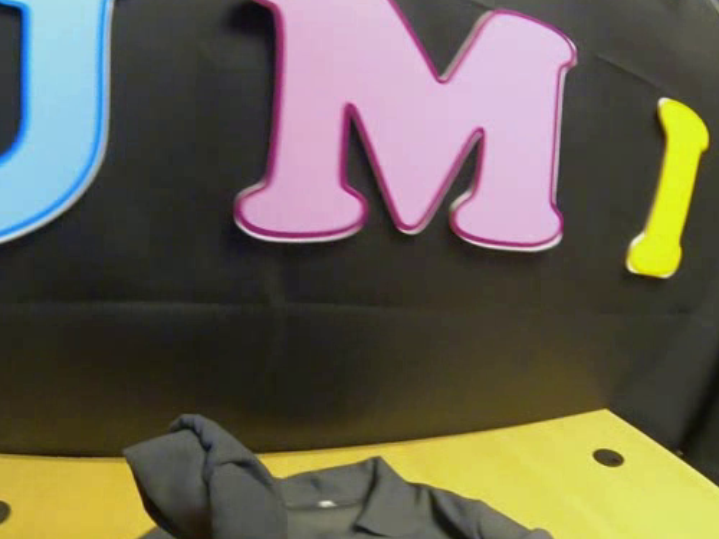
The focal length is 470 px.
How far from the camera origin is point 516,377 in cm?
58.6

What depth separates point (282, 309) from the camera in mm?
426

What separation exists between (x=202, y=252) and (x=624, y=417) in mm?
804

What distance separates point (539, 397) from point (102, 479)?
609mm

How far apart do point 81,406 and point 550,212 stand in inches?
22.65

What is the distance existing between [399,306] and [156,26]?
0.378 metres

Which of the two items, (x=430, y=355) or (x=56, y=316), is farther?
(x=430, y=355)

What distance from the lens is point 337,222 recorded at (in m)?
0.413

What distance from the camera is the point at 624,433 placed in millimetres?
664

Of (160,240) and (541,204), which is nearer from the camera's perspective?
(160,240)

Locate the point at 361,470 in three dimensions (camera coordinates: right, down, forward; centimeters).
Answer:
(1.2, 26.7, 50.0)

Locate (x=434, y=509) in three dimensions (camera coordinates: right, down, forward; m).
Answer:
(0.098, 0.286, 0.435)

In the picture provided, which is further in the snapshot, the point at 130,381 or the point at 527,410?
the point at 527,410

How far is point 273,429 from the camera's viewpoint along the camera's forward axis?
0.491m

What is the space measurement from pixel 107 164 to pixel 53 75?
4.19 inches

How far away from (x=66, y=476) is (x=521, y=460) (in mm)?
596

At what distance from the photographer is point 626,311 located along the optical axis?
0.617 metres

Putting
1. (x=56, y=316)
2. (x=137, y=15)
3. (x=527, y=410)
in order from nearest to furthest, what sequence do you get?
1. (x=137, y=15)
2. (x=56, y=316)
3. (x=527, y=410)

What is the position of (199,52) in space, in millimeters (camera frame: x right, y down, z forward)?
(-118, -215, 335)

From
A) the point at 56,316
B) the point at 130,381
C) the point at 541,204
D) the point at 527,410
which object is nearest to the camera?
the point at 56,316

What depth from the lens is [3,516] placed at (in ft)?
1.018

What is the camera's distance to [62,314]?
35.6 cm

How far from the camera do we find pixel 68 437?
0.416m
